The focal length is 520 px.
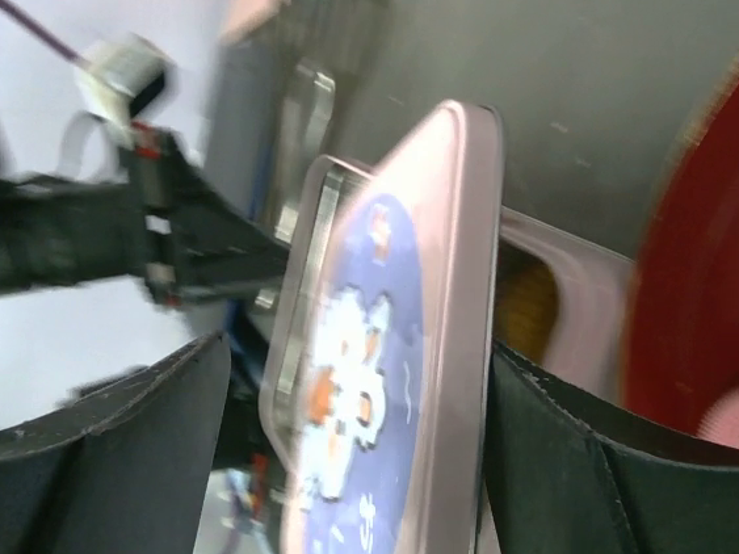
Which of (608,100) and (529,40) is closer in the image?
(608,100)

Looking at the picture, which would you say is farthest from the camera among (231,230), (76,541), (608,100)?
(231,230)

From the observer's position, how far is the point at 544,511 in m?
0.090

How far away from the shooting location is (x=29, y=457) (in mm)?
60

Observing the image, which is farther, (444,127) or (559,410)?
(444,127)

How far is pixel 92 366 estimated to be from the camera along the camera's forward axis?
69.2 centimetres

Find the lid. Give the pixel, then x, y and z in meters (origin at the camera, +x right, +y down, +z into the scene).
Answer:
(386, 385), at (0.005, 0.030, 0.145)

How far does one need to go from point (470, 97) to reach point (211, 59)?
47.4cm

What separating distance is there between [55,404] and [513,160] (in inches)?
27.53

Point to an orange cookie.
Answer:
(528,306)

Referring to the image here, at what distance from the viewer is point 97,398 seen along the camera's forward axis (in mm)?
93

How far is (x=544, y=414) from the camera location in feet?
0.296

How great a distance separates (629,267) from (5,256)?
0.288 m

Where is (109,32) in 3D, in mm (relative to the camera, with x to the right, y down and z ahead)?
(-296, -279, 571)

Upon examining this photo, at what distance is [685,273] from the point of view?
173 mm

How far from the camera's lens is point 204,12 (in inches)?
24.06

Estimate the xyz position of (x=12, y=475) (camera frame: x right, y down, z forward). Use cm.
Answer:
(-3.8, 2.1, 5.3)

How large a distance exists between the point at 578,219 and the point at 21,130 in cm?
60.5

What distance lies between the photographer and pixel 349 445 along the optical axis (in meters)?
0.165
